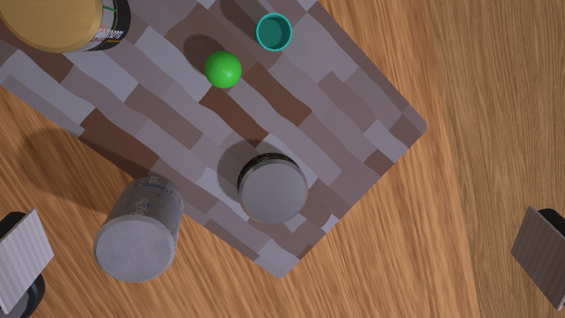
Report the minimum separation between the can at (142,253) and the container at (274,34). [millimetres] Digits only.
190
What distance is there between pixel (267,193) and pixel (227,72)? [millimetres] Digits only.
146
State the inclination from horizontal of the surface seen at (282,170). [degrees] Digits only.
0
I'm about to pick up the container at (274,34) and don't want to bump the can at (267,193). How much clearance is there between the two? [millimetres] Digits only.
121
